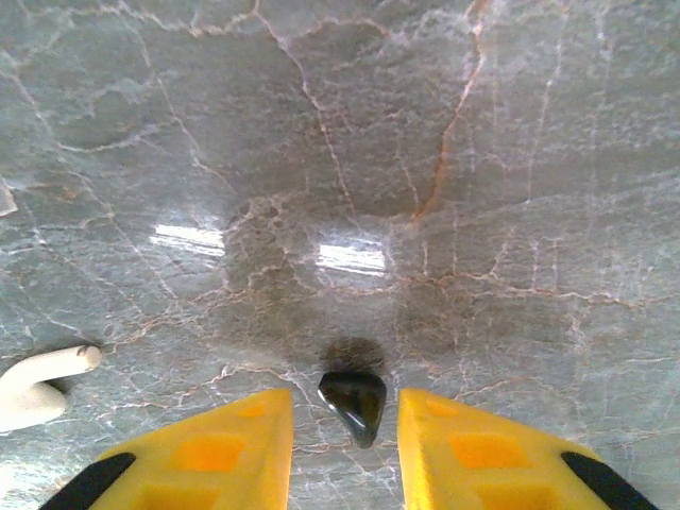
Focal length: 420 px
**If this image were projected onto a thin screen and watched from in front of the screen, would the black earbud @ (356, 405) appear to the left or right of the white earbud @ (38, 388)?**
right

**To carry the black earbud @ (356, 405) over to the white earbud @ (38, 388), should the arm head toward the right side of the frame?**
no

